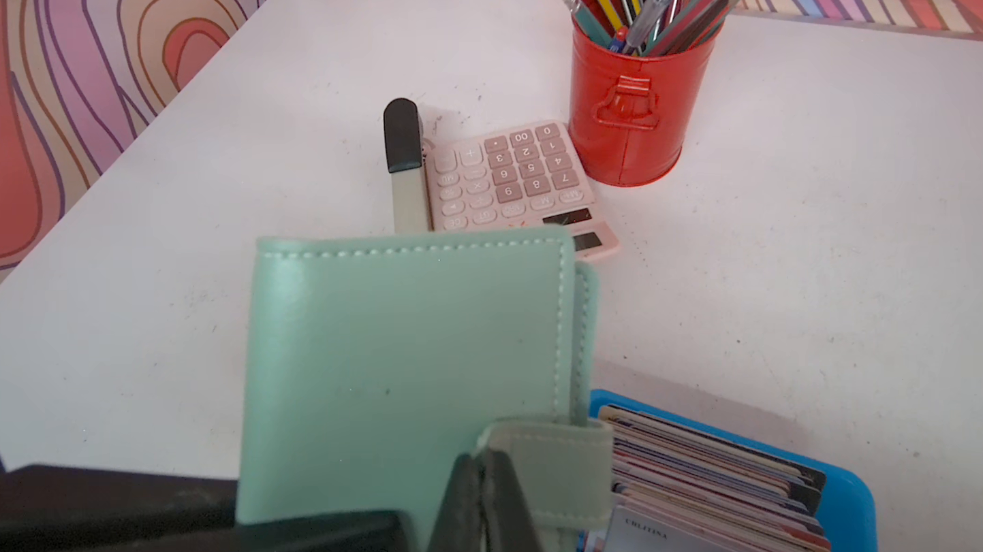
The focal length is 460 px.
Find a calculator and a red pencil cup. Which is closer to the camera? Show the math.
Calculator: at (509, 177), depth ≈ 34.8 cm
Red pencil cup: at (632, 95), depth ≈ 28.8 cm
Depths: 28.8 < 34.8
Answer: red pencil cup
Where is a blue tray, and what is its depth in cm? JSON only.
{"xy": [845, 512], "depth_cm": 20.4}
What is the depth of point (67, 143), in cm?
46.3
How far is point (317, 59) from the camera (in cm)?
50.4
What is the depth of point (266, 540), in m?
0.086
